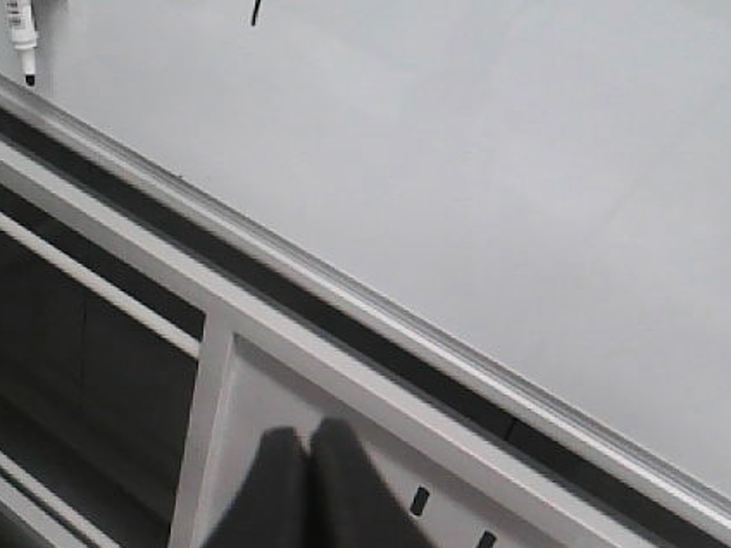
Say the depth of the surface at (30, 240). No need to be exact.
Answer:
about 54 cm
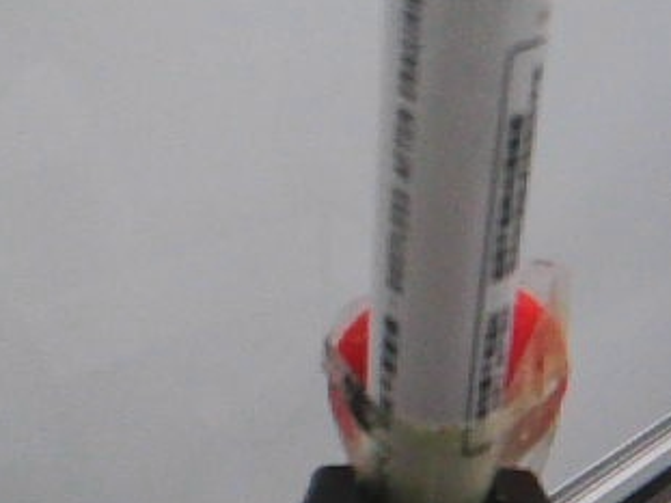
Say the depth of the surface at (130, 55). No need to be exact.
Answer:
about 21 cm
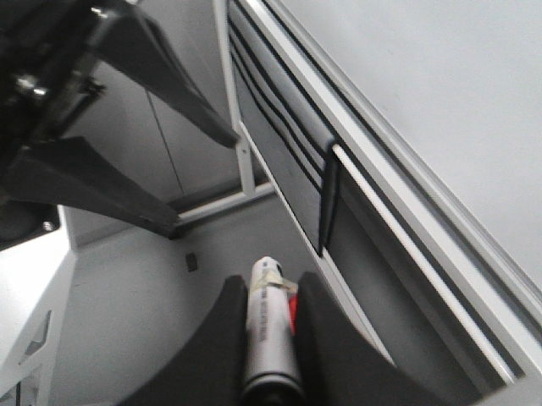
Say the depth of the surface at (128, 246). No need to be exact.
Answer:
about 128 cm
